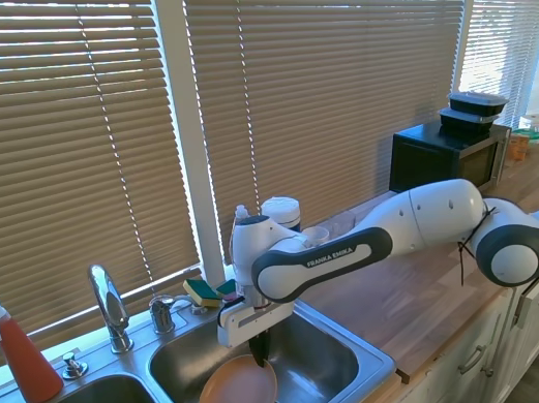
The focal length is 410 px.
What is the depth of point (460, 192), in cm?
69.2
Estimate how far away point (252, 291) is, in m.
0.845
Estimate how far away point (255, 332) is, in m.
0.891
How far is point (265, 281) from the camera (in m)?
0.730
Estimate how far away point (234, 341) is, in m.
0.848
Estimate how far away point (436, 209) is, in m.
0.696
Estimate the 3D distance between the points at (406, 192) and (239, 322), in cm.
42.1
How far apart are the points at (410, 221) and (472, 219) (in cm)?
10.2
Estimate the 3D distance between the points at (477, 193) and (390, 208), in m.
0.146
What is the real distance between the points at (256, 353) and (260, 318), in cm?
9.5
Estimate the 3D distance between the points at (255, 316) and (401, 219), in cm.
38.1
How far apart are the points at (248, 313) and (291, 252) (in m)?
0.200
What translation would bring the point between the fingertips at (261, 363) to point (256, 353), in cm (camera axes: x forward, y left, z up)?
-2.3, 0.9, 2.7
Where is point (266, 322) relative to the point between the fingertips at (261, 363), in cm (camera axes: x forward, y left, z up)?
-4.4, -1.7, 10.1
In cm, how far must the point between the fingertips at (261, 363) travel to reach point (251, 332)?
11.4
